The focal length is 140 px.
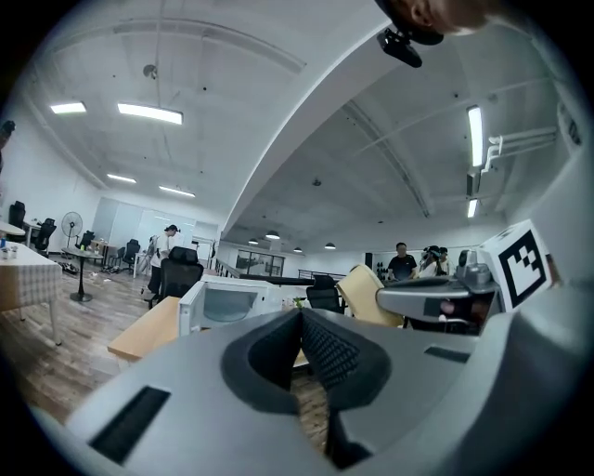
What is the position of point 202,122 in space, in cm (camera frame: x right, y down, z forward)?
(-193.8, -239.5, 205.6)

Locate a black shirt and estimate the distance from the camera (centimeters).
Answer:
(401, 261), 227.8 centimeters

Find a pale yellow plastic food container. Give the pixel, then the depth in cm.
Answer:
(368, 295), 16.6 cm

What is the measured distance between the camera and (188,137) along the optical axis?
2.38 meters

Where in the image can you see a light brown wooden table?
[153,330]

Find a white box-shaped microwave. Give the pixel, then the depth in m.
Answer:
(227, 303), 0.797 m

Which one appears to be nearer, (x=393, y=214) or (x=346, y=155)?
(x=346, y=155)

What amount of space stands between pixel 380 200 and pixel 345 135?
2.67 meters

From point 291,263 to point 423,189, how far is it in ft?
18.09

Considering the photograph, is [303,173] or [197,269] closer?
[197,269]

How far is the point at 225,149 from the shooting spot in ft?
9.43

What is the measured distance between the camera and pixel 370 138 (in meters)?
1.95

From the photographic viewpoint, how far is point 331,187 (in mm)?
3788

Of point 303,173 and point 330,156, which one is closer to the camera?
point 330,156

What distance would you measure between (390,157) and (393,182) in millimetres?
1105

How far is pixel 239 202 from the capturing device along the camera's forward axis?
7.800ft

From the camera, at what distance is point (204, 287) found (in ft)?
1.88

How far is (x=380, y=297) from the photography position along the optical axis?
15.1cm

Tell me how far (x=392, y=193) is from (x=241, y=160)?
4.36 metres

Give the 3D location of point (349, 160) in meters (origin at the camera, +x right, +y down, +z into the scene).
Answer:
(1.150, -1.717, 2.736)

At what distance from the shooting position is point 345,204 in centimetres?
464.2
